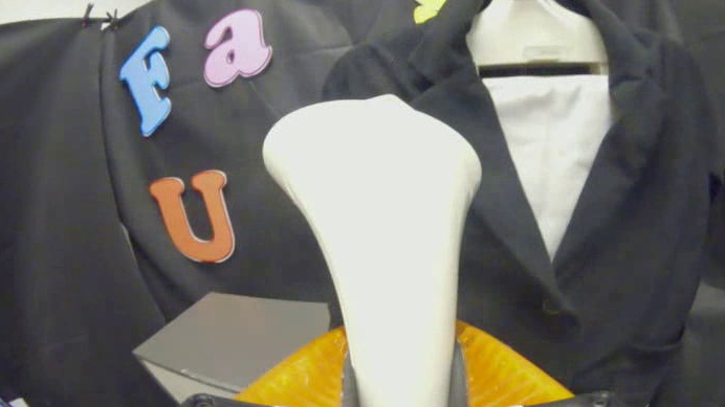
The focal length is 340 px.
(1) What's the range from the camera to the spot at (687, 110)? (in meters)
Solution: about 0.192 m
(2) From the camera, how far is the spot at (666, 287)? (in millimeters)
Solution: about 219 mm
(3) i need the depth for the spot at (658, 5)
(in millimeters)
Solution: about 463 mm
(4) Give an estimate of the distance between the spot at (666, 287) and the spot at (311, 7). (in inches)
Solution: about 34.7 in
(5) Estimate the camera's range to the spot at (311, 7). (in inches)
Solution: about 26.1 in
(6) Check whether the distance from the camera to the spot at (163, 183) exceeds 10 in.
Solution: yes
